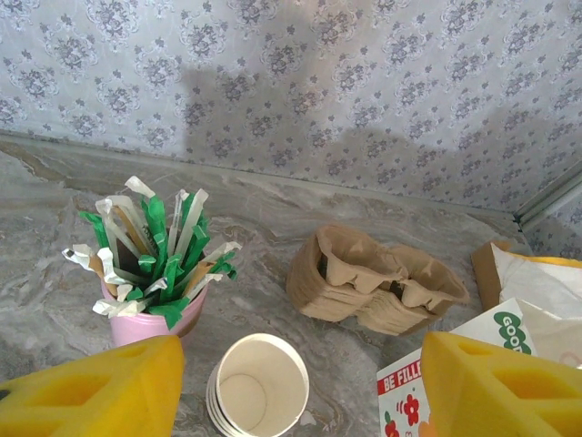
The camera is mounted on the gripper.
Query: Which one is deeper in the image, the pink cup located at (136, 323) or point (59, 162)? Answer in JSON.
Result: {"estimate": "point (59, 162)"}
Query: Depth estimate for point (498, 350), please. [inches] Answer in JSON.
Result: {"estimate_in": 3.0}
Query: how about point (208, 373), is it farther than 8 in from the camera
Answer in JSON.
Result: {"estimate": true}
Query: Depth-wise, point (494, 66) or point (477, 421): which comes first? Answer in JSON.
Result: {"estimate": "point (477, 421)"}
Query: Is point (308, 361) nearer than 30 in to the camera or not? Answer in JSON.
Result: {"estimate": true}
